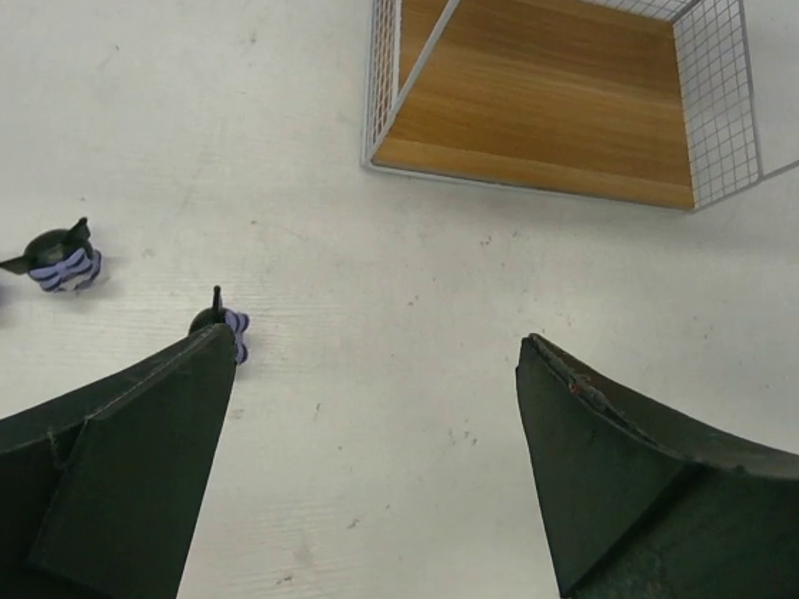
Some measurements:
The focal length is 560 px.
(1) If the gripper travels 50 mm the way it's pointing, do its fingertips stop short of the point level with the small dark blue-purple toy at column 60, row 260?
Solution: Yep
(2) Horizontally, is the small dark blue-purple toy on the left of the gripper?
Solution: Yep
